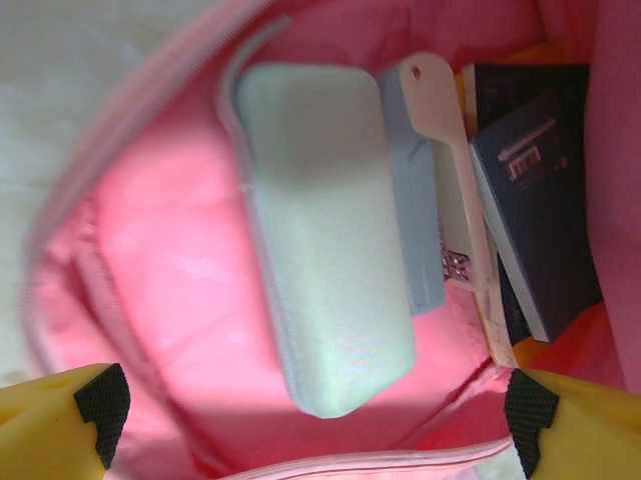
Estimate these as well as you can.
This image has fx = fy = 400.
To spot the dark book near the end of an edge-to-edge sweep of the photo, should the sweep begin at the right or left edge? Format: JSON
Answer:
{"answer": "left"}
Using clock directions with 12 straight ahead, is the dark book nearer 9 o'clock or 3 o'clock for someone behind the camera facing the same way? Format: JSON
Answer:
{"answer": "3 o'clock"}
